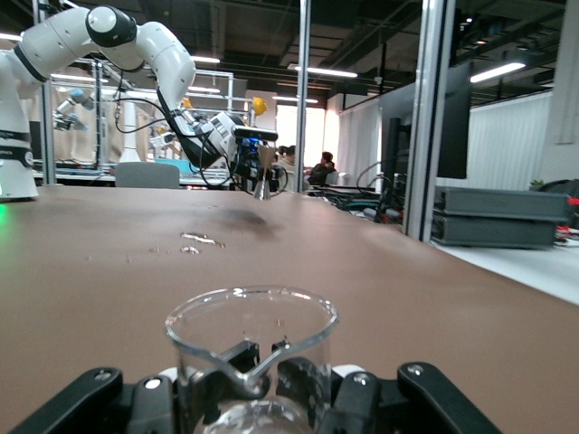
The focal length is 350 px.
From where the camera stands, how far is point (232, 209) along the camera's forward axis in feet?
3.448

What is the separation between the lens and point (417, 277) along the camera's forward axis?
0.467 metres

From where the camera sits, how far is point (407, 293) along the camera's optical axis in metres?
0.402

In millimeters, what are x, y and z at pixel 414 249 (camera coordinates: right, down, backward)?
(219, 54, -622)

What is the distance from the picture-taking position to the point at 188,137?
32.39 inches

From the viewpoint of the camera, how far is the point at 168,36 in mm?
876

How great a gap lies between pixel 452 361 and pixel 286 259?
294mm

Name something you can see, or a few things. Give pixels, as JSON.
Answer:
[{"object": "beaker", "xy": [251, 347]}]

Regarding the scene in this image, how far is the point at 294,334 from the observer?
0.136m

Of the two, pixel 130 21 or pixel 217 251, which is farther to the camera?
pixel 130 21

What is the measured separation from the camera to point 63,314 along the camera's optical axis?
30.5cm

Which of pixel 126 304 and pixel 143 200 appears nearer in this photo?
pixel 126 304

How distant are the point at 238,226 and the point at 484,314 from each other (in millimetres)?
530

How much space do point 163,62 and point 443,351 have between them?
87.1 centimetres

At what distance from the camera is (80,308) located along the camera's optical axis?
1.046ft

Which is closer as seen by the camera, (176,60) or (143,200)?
(176,60)

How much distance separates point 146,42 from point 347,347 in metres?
0.905

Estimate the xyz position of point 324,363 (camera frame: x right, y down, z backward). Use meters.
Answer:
(0.011, 0.047, -0.112)
